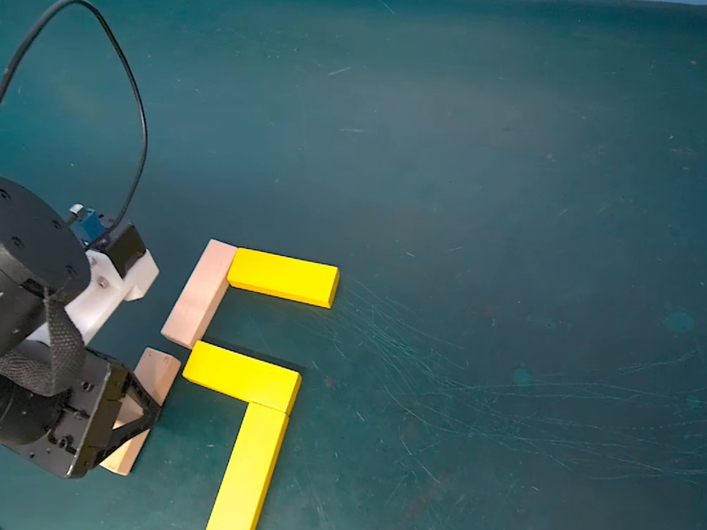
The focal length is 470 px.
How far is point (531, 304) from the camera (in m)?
0.37
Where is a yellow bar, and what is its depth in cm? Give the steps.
Location: (251, 380)
Endpoints: (189, 360), (296, 395)
Span in the image = √((296 - 189)² + (395 - 360)²) = 113 px
Physical span ≈ 9.3 cm
Depth = focal length × physical span / span in the image = 470 × 9.3 / 113 = 38.7 cm
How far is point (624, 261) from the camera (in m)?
0.37
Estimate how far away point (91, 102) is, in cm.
54.7
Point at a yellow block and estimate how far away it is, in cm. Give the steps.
Location: (298, 280)
Endpoints: (230, 265), (336, 288)
Span in the image = √((336 - 230)² + (288 - 265)²) = 108 px
Physical span ≈ 9.5 cm
Depth = focal length × physical span / span in the image = 470 × 9.5 / 108 = 41.3 cm
